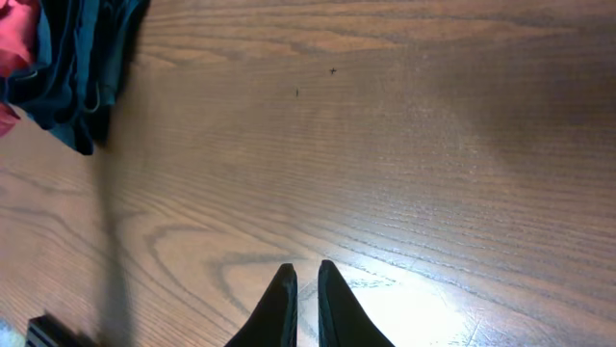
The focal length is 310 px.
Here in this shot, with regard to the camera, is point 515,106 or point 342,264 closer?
point 515,106

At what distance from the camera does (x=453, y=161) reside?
0.215 metres

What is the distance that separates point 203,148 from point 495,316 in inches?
11.66

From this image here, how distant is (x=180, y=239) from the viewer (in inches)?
13.66

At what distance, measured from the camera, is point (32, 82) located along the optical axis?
1.206 ft

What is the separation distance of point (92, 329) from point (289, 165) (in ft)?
1.241

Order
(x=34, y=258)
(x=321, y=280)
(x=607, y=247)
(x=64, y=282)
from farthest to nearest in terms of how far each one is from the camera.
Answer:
1. (x=34, y=258)
2. (x=64, y=282)
3. (x=607, y=247)
4. (x=321, y=280)

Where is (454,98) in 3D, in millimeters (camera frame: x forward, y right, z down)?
(218, 105, -51)

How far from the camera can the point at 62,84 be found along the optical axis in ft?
1.279

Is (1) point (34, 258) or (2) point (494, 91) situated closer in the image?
(2) point (494, 91)

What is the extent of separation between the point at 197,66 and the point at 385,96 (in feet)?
0.741

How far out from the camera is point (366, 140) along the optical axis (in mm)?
249

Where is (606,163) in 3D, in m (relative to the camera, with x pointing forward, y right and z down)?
(0.176, 0.171, -0.005)

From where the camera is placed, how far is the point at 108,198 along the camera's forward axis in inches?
16.82

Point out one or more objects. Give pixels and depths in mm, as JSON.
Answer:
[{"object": "navy garment", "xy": [87, 58], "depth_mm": 394}]

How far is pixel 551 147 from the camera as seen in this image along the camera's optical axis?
0.189m

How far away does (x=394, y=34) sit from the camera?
0.799 ft
